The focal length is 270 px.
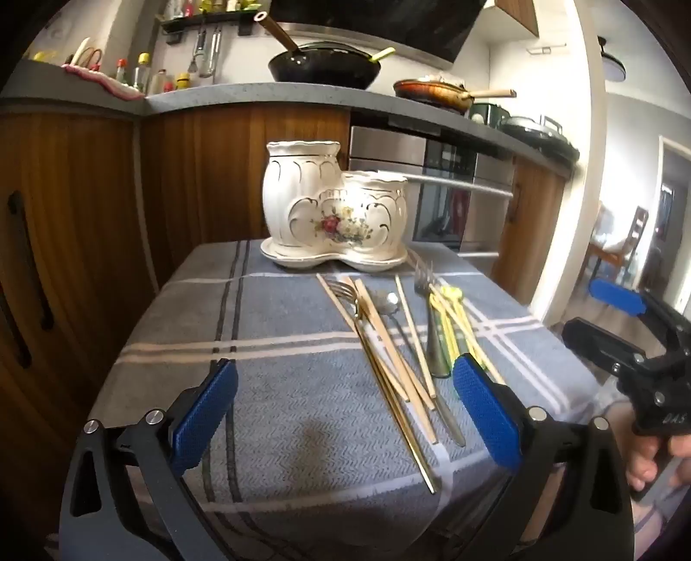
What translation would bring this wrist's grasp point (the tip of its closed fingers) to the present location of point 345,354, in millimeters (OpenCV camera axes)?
(0, 18, 69)

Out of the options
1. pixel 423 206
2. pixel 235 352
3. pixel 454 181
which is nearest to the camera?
pixel 235 352

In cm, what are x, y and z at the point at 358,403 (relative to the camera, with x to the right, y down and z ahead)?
(0.8, 7.6, 15.9)

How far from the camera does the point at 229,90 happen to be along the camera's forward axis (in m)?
0.376

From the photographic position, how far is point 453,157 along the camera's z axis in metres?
0.627

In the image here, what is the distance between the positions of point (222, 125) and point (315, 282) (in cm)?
40.8

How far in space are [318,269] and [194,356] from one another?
190mm

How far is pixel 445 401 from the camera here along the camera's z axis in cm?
16.1

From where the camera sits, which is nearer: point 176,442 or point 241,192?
point 176,442

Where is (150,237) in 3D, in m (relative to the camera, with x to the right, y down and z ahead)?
(-0.440, -0.106, 0.476)

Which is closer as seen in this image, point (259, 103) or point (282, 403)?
point (282, 403)

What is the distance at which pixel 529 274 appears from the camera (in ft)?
3.328

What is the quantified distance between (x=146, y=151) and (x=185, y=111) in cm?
11.7

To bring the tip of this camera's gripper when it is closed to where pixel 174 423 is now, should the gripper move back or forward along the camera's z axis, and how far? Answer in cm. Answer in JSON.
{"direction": "back", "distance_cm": 7.1}

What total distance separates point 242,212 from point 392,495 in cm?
56.3

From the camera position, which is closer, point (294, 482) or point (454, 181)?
point (294, 482)

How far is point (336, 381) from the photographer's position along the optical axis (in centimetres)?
17.5

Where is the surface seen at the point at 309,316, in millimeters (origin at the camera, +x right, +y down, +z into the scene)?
(-33, 29, 240)

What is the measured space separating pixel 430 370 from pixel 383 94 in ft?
1.838

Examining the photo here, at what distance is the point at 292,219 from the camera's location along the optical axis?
10.88 inches

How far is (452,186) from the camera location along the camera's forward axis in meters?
0.620

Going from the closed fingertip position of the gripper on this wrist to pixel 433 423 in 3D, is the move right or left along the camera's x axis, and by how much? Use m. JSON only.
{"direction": "right", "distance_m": 0.055}

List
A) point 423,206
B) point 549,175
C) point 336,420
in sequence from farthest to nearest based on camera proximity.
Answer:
point 549,175 > point 423,206 > point 336,420

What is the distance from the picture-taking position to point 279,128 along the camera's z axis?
0.472m

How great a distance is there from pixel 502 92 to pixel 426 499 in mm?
978

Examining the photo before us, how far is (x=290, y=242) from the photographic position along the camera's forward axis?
297 mm

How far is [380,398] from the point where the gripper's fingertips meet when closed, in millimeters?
56
